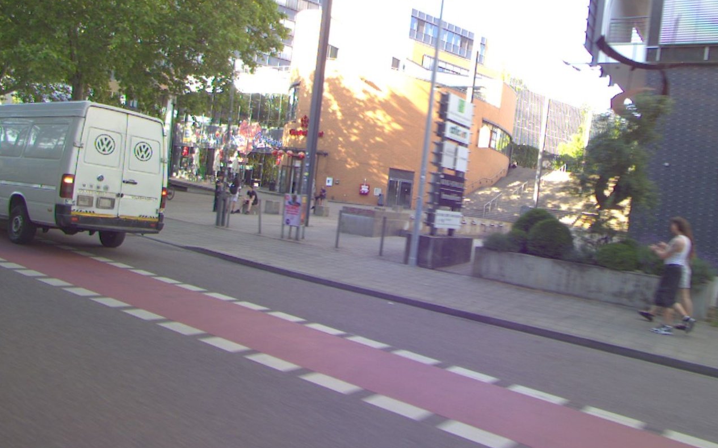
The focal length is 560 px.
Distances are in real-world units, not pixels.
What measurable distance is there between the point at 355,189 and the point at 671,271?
38.7m

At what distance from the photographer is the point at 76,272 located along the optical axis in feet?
29.5

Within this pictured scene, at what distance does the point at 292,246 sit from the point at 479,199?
37958 mm

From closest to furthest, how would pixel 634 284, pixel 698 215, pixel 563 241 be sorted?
pixel 634 284
pixel 563 241
pixel 698 215

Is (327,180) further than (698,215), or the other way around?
(327,180)

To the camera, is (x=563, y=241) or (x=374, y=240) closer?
(x=563, y=241)

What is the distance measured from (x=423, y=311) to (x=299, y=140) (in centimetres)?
3979

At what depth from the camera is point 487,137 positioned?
5179 centimetres

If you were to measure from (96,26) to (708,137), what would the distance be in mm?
21910

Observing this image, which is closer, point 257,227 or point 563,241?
point 563,241

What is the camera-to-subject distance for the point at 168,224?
11076mm

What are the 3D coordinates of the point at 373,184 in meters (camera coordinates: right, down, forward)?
(1.30, -3.16, 46.64)

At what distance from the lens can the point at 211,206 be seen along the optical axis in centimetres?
2969

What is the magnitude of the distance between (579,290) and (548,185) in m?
46.6

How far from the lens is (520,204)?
4806 centimetres

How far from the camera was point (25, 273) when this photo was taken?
8.43 metres

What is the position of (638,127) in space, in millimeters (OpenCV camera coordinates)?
(5409, -1805, 10215)

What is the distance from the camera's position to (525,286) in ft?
37.6

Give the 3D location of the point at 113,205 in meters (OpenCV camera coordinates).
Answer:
(-4.19, -0.32, 10.27)

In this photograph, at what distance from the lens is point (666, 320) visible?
8362 mm

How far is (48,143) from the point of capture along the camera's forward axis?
1053cm

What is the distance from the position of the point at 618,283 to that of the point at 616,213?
156 cm

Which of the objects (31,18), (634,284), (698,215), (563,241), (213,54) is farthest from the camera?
(213,54)
